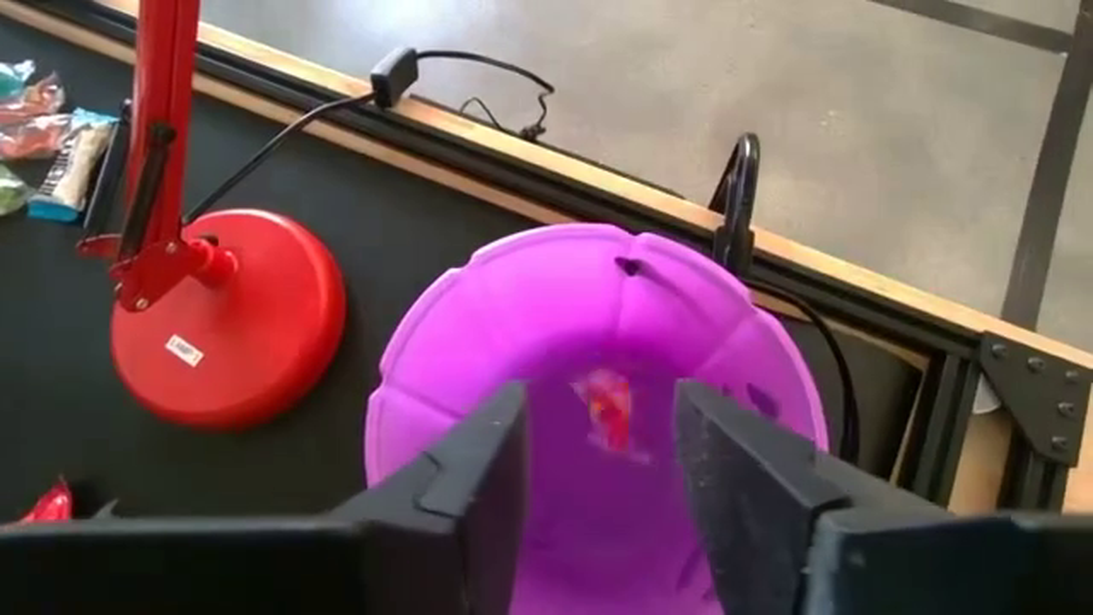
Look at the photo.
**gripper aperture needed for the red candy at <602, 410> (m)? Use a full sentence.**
The red candy at <602, 410> has a width of 0.027 meters.

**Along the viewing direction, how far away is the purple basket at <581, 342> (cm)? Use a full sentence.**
The purple basket at <581, 342> appears at a camera distance of 33.7 centimeters.

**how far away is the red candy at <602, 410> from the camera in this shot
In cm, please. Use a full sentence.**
The estimated depth of the red candy at <602, 410> from the camera is 33.8 centimeters.

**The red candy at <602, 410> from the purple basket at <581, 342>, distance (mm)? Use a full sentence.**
As the crow flies, the red candy at <602, 410> to the purple basket at <581, 342> is 43 millimeters.

